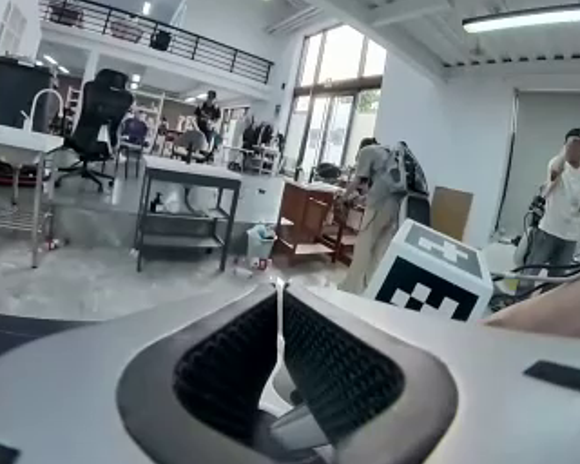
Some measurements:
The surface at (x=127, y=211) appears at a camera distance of 7ft.
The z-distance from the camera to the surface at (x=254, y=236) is 8ft.
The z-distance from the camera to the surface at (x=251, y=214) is 9ft.
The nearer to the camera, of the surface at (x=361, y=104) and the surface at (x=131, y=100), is the surface at (x=131, y=100).
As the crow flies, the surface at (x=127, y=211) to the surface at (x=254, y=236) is 4ft.
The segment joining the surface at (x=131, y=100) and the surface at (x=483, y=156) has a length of 14ft.
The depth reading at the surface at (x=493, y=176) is 11ft.
